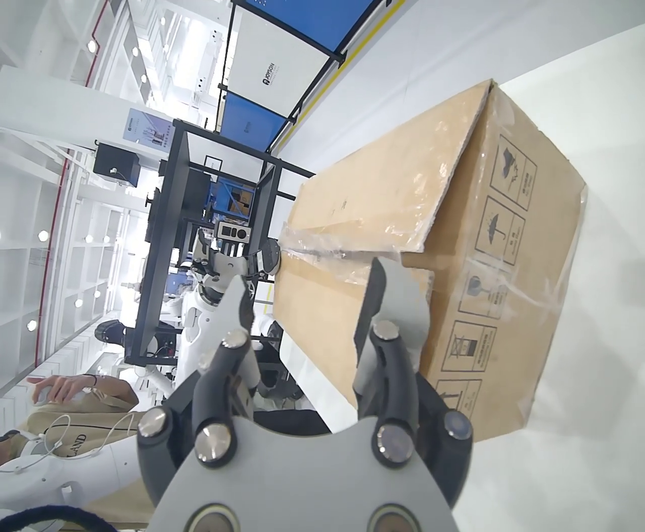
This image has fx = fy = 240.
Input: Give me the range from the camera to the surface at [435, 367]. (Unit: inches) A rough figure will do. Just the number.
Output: 6
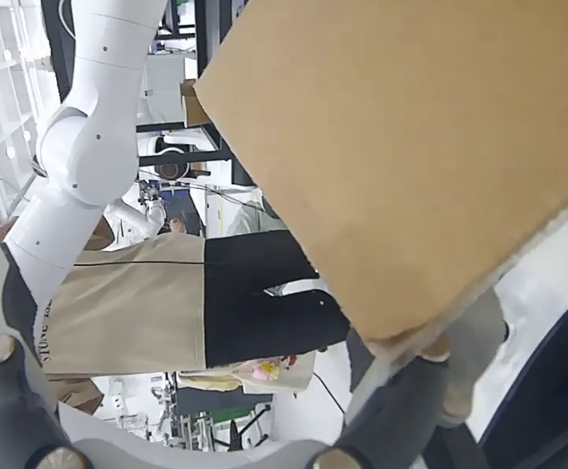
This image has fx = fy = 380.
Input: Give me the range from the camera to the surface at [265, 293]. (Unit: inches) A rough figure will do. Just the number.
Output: 40
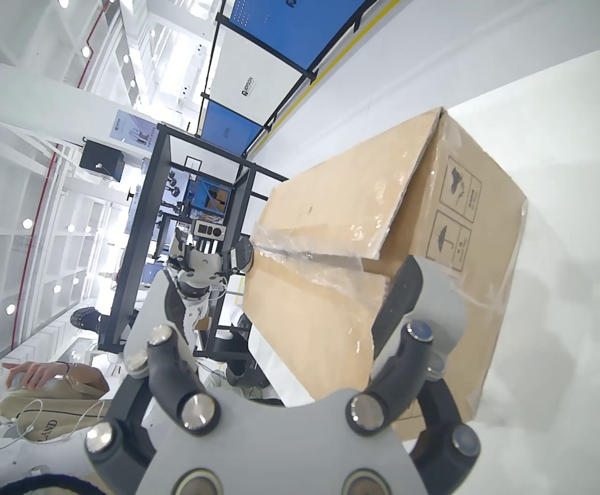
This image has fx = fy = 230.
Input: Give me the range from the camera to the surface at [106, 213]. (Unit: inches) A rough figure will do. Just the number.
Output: 177
